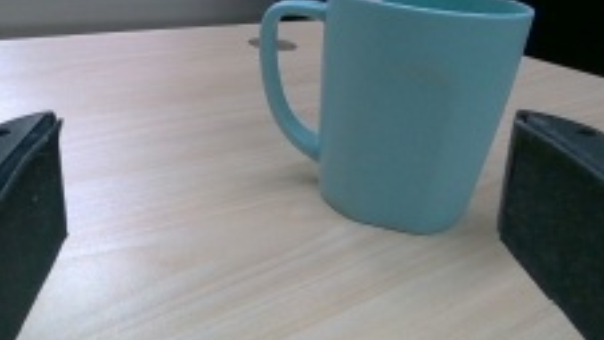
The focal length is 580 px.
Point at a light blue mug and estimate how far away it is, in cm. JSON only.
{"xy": [423, 49], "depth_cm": 22.3}
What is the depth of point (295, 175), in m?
0.304
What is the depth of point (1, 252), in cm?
7.3
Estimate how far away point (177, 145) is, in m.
0.328
